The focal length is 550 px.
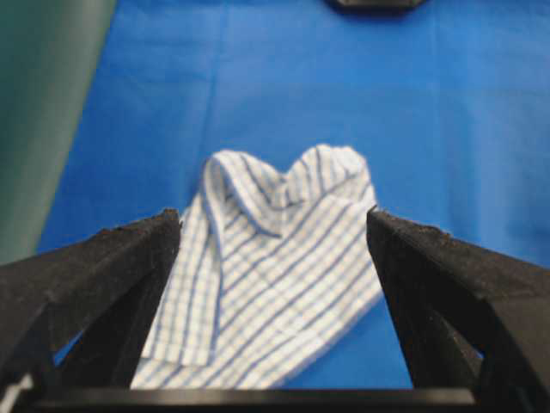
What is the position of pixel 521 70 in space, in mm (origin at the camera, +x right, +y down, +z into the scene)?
(286, -147, 610)

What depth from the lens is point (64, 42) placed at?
63.3 cm

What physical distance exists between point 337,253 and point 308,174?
9.1 cm

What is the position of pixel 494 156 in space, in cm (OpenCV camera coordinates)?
(24.6, -4.9, 58.5)

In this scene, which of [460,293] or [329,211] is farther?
[329,211]

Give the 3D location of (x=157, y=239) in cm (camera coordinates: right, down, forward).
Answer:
(-2.9, 1.0, 14.5)

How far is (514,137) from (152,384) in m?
0.45

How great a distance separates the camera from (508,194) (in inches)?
22.56

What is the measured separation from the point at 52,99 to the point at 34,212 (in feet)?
0.43

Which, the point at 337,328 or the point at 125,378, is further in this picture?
the point at 337,328

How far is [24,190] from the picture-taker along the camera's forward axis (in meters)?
0.60

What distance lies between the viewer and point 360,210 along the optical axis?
0.56 metres

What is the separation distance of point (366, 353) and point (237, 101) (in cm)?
31.6

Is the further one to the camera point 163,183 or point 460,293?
point 163,183

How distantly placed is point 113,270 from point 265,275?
44.2 centimetres

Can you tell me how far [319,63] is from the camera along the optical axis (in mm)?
643

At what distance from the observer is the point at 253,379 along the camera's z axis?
50.9 cm

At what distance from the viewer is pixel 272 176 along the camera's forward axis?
59.4 centimetres

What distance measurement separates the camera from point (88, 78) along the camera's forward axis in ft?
2.20

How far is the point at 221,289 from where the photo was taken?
1.816ft

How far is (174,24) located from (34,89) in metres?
0.19
